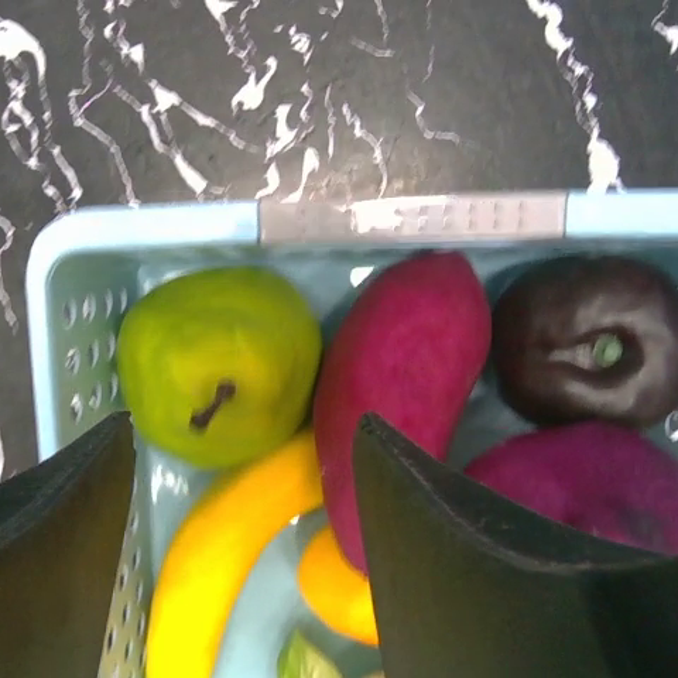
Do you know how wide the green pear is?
68 millimeters.
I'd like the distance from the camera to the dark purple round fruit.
183 millimeters.
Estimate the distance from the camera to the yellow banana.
228 millimeters.
